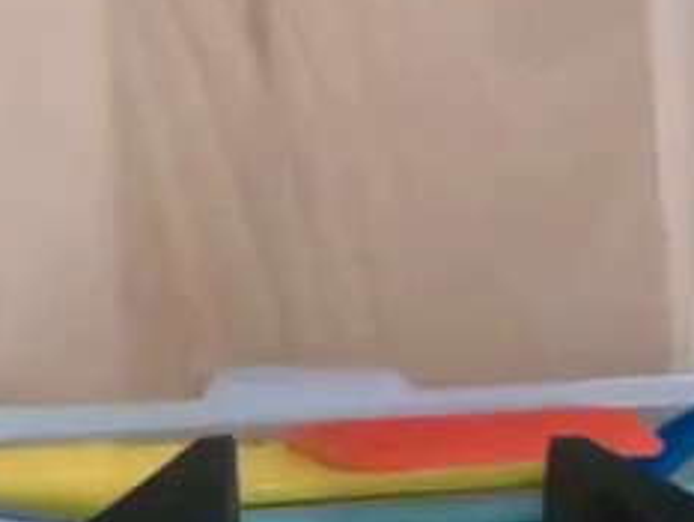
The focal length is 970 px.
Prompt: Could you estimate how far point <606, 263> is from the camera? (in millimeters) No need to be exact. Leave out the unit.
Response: 168

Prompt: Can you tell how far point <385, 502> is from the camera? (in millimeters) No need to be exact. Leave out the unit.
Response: 130

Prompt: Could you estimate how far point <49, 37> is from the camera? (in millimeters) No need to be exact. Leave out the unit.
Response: 149

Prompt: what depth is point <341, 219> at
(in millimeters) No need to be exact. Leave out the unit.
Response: 158

